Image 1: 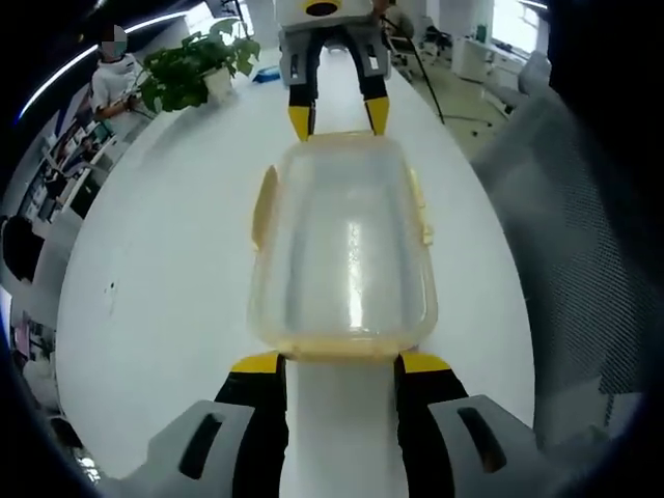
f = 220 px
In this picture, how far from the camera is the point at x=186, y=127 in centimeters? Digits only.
46.2
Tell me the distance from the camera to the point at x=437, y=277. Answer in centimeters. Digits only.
18.7
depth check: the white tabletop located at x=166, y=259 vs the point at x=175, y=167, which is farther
point at x=175, y=167
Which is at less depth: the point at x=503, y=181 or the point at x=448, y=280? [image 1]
point at x=448, y=280
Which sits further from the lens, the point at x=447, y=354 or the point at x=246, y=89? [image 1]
point at x=246, y=89
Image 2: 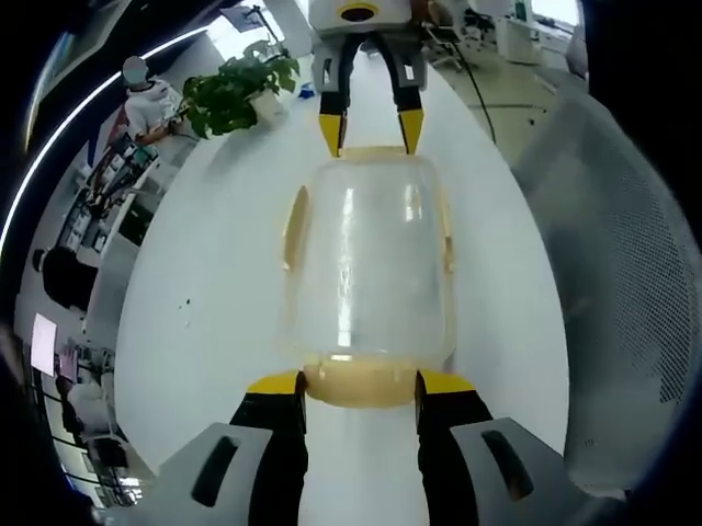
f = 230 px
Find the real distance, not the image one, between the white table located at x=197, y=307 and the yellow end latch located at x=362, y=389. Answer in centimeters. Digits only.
38.6
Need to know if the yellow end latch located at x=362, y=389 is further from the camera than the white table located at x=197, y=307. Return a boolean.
False
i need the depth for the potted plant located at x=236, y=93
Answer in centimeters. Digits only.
43.2
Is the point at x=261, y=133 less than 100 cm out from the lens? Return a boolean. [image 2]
True
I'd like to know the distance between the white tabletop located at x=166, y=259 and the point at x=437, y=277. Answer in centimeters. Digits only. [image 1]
32.7
